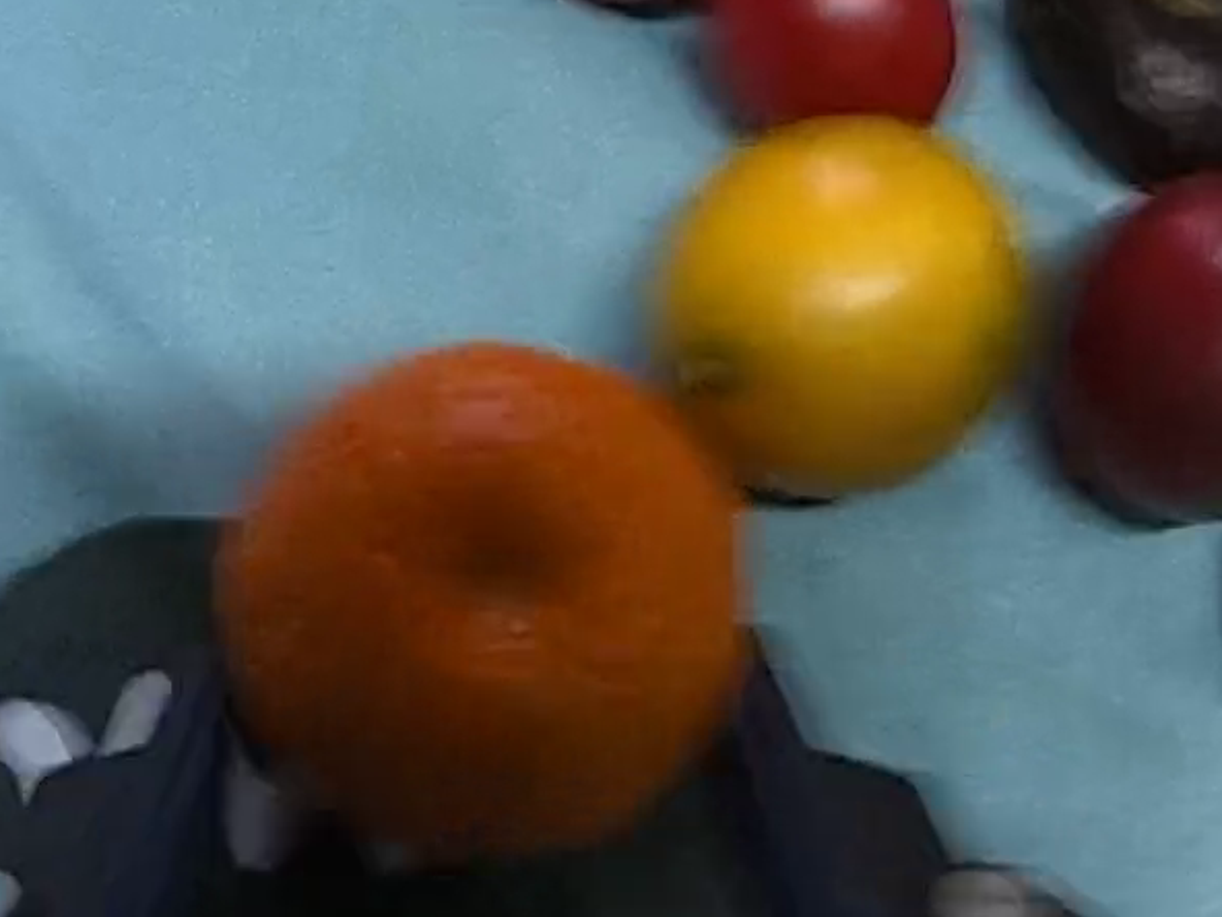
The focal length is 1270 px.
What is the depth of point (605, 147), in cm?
14.6
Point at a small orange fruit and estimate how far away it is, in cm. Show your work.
Position in the image: (486, 577)
Opposite edges: (217, 607), (739, 593)
Size in pixels = sqrt((739 - 217)**2 + (607 - 593)**2) = 522 px
Physical size ~ 4.3 cm
Depth = focal length * physical size / size in pixels = 1270 * 4.3 / 522 = 10.5 cm
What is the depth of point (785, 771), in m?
0.094
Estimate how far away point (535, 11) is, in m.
0.150
